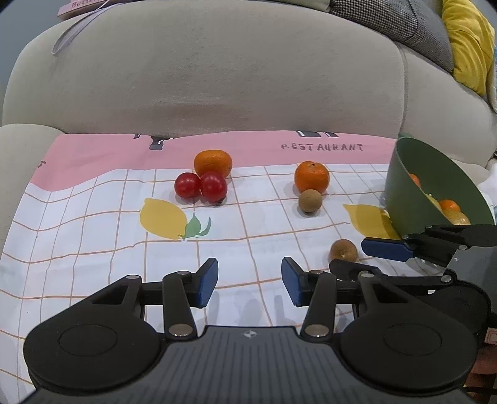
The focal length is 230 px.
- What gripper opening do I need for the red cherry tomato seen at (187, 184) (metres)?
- ~0.029 metres
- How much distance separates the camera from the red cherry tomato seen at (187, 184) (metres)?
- ~0.245 metres
